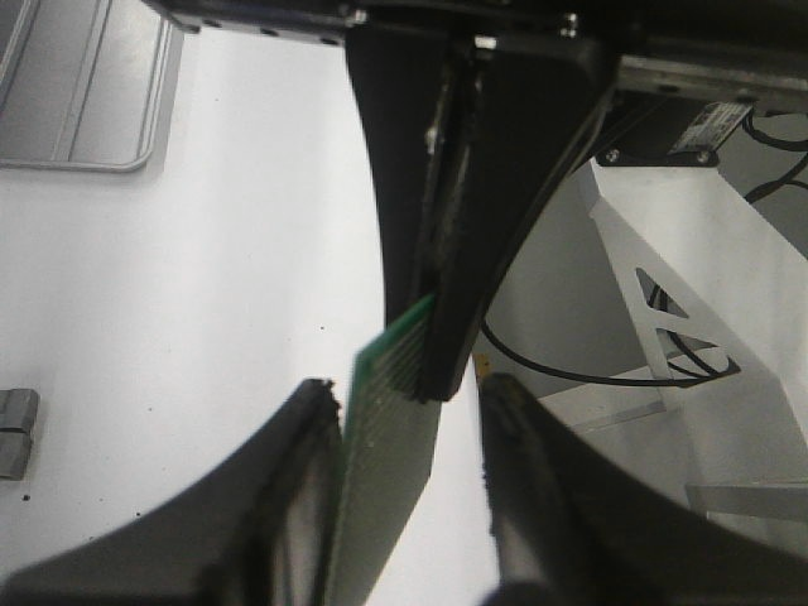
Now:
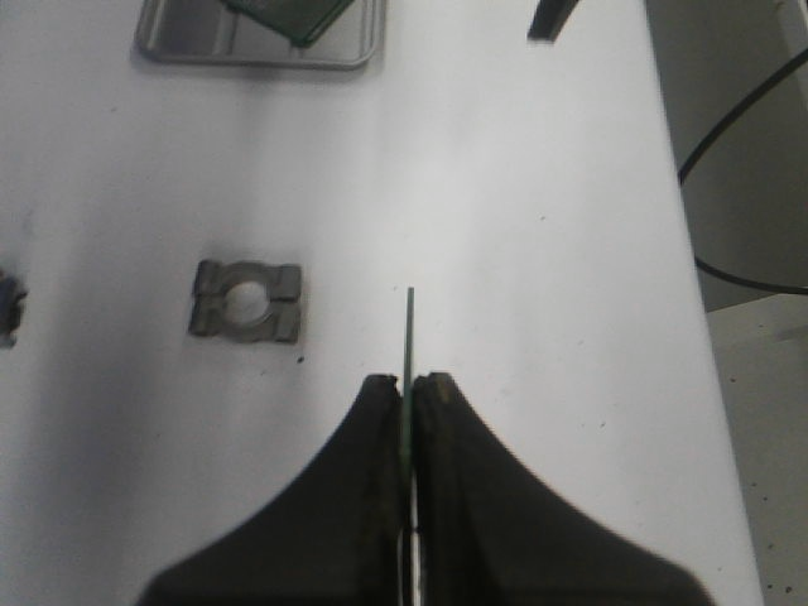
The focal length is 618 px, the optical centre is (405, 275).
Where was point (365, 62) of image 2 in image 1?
[142, 165]
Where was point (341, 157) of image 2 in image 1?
[104, 264]
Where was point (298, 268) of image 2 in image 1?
[31, 393]
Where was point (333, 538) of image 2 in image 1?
on the gripper
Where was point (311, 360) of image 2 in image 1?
[40, 497]
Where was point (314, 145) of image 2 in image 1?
[75, 252]
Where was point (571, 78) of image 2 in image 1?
[357, 183]
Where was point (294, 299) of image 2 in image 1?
[22, 429]
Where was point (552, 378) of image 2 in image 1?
hidden
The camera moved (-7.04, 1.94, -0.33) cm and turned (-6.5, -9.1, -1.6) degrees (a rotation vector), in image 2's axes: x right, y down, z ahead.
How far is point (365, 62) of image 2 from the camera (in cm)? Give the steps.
Match in image 1: (142, 165)
Lens distortion: small
With the camera's turn undone = (142, 165) rotated by (6.5, 9.1, 1.6) degrees = (250, 93)
Parallax in x = 250 - 365 = -115 px
Pixels from centre = 250 - 405 = -155 px
Depth = (focal length * move right - pixels from centre * move ahead) / parallax = (618 * (-7.04) - (-155) * (-0.33)) / (-115) = (-4350.72 - 51.15) / (-115) = -4401.87 / (-115) = 38.3 cm
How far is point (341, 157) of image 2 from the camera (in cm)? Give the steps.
Match in image 1: (104, 264)
Lens distortion: small
With the camera's turn undone = (104, 264) rotated by (6.5, 9.1, 1.6) degrees = (217, 189)
Parallax in x = 217 - 341 = -124 px
Pixels from centre = 217 - 405 = -188 px
Depth = (focal length * move right - pixels from centre * move ahead) / parallax = (618 * (-7.04) - (-188) * (-0.33)) / (-124) = (-4350.72 - 62.04) / (-124) = -4412.76 / (-124) = 35.6 cm
